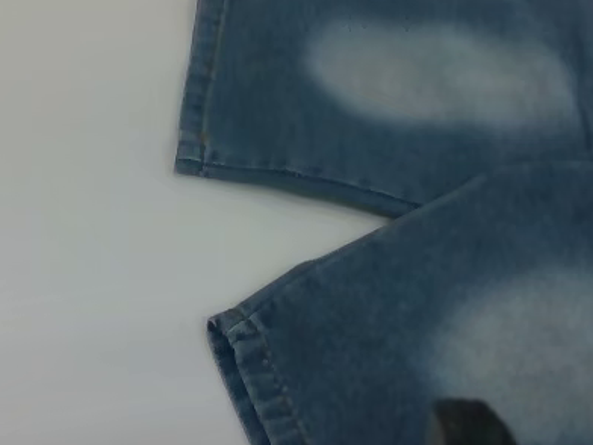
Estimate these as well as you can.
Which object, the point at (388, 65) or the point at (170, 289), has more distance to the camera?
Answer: The point at (388, 65) sits farther back.
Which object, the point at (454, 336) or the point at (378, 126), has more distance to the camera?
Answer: The point at (378, 126) sits farther back.
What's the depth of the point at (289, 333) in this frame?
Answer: The camera is 481 millimetres from the point at (289, 333).
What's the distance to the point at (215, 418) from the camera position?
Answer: 451 millimetres from the camera.
